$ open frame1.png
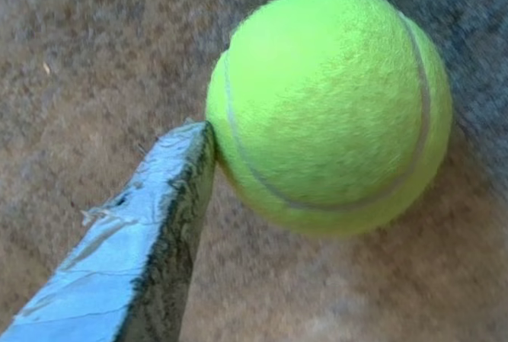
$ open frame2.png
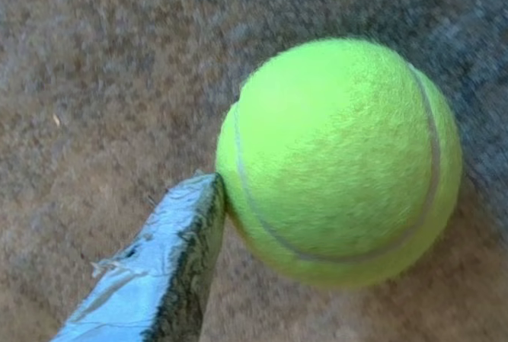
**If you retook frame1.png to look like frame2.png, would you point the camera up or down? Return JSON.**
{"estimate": "up"}

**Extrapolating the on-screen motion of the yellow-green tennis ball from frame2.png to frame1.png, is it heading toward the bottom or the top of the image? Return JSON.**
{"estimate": "the top"}

